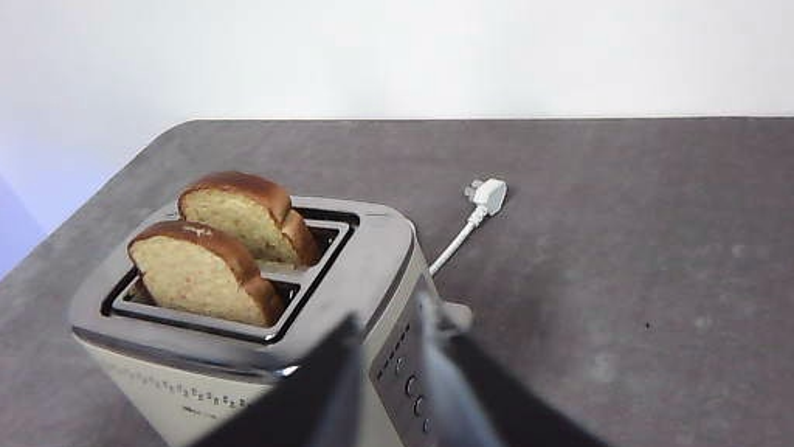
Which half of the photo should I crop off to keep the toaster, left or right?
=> Right.
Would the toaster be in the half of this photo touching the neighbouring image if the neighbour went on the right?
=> No.
